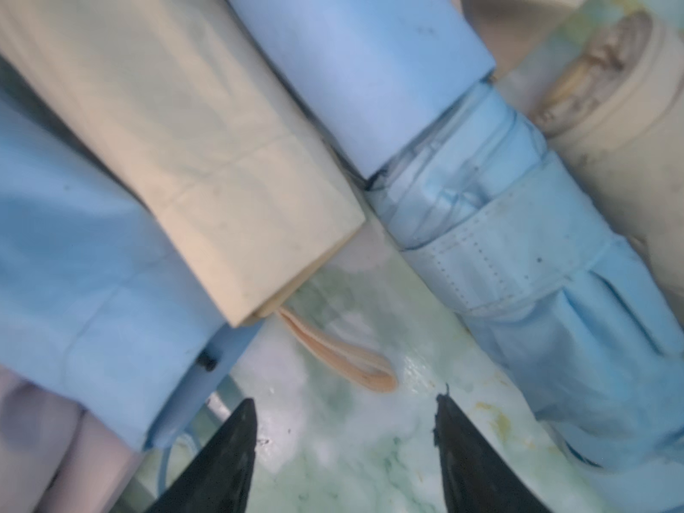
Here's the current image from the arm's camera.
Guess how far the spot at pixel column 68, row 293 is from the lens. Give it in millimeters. 69 mm.
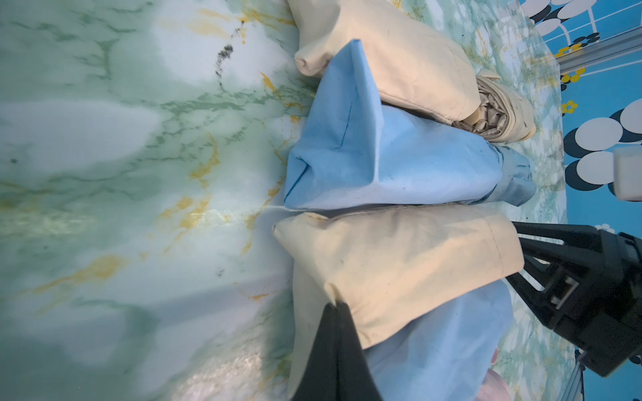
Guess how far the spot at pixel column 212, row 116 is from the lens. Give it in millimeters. 102 mm.
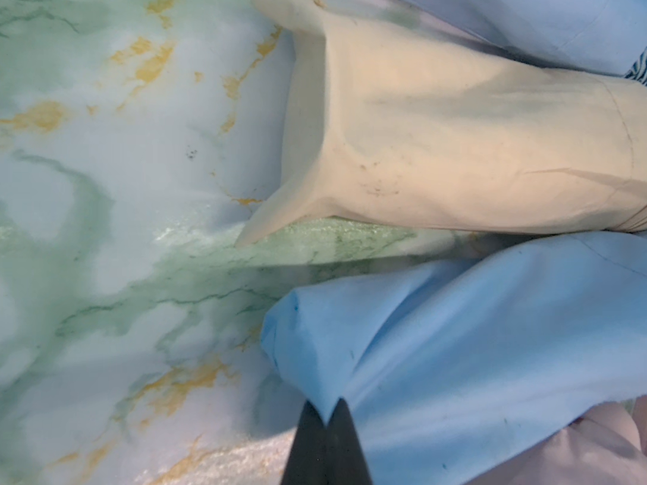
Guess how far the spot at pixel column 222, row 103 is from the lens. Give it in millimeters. 124 mm.
